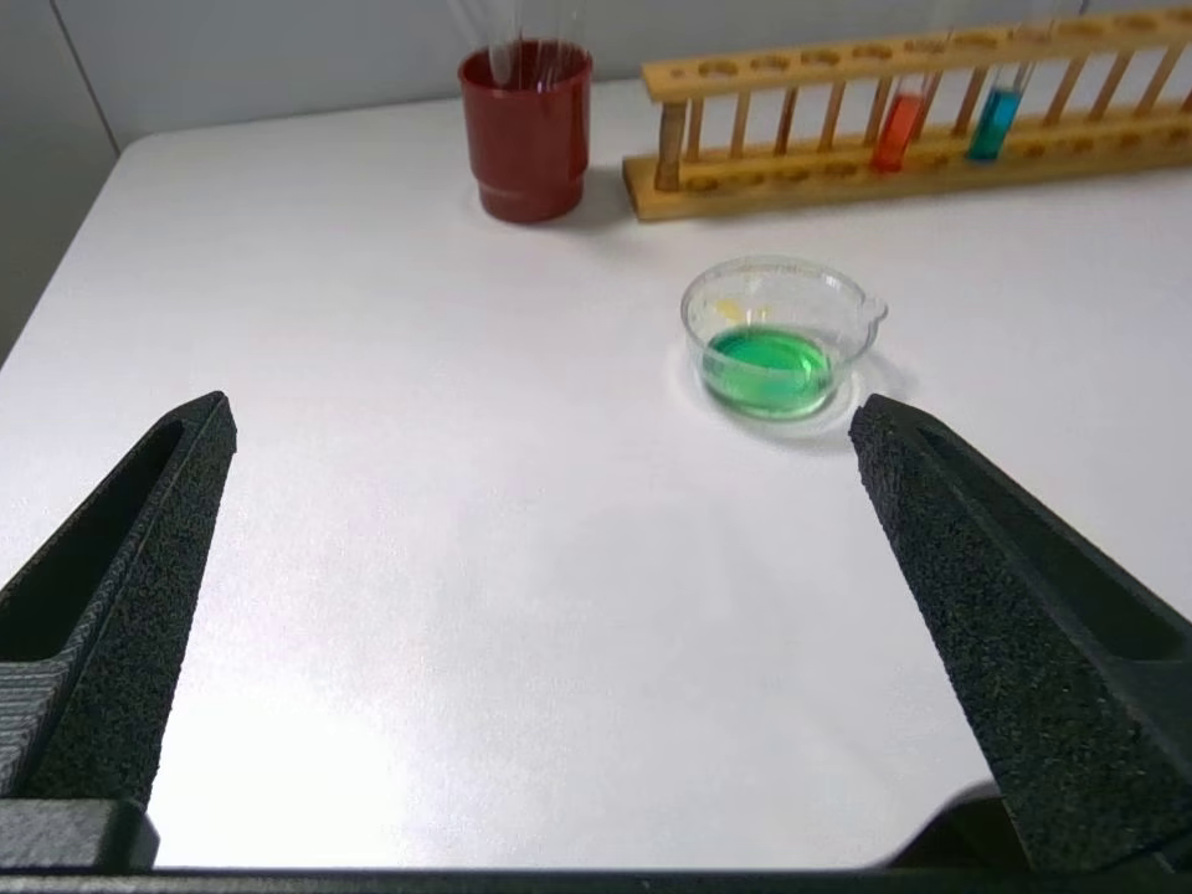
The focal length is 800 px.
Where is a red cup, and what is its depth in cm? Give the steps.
Location: (528, 113)
Opposite edges: (467, 130), (587, 130)
Size in the image = 587 - 467 = 120 px
Actual size ≈ 7.3 cm
Depth = focal length * actual size / size in the image = 800 * 7.3 / 120 = 48.7 cm
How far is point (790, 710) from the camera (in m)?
0.28
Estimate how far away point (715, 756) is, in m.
0.27
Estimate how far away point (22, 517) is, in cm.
38.6
